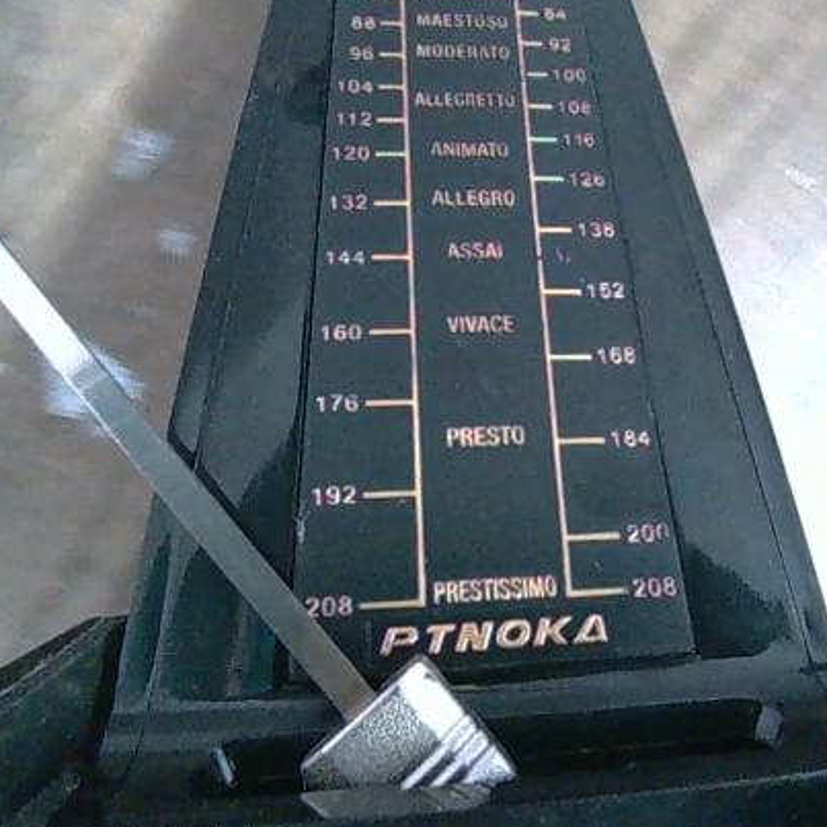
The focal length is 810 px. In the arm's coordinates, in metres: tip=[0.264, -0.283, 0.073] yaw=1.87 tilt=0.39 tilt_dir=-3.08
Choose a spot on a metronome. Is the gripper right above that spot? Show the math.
Metronome: pixel (495, 282)
Going straight down, the gripper lands at: (518, 663)
Offset right in the picture ≈ -0.001 m
Offset up in the picture ≈ 0.045 m
Picture right, in the arm's axes = (cos(yaw), sin(yaw)) = (cos(1.87), sin(1.87)) = (-0.295, 0.956)
Picture up, in the arm's axes = (-sin(yaw), cos(yaw)) = (-0.956, -0.295)
Move = offset right × picture right + offset up × picture up = -0.001 × (-0.295, 0.956) + 0.045 × (-0.956, -0.295) = (-0.043, -0.014) m
Goal = tip + move = (0.264, -0.283) + (-0.043, -0.014) = (0.221, -0.297) m
Distance to move = √((-0.043)² + (-0.014)²) = 0.045 m
Lined up (within 0.02 m)? 0.045 ≥ 0.02, so no
